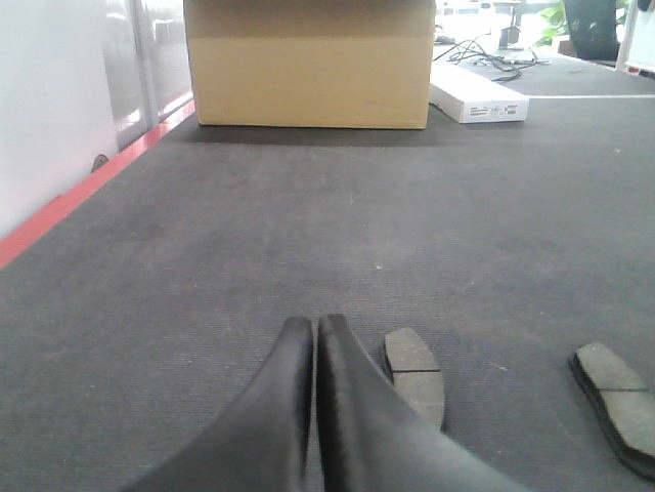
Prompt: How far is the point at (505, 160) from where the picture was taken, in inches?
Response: 31.2

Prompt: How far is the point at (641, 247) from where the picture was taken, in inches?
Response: 20.4

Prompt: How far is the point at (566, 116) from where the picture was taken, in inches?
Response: 41.9

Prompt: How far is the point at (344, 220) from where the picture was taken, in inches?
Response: 23.2

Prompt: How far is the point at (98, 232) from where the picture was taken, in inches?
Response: 22.3

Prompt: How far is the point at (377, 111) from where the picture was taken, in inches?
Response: 37.9

